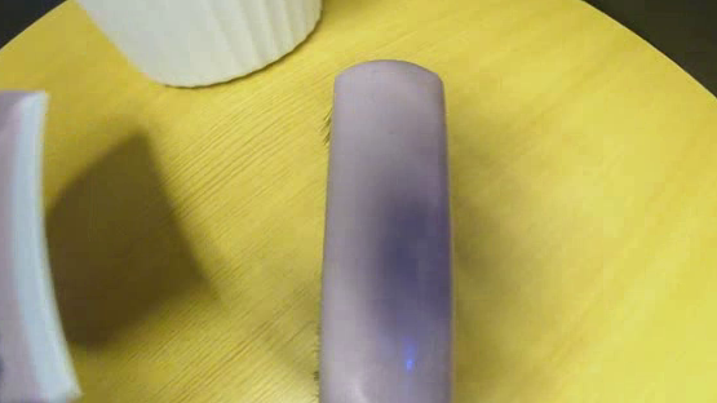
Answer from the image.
Estimate depth: the spot at pixel (669,262). In cm, please. Tell me briefly. -> Roughly 24.5 centimeters from the viewpoint.
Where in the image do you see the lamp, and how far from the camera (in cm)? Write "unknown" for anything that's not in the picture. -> unknown
Locate the broom with one point. Write "unknown" for anything that's not in the picture. -> (386,320)
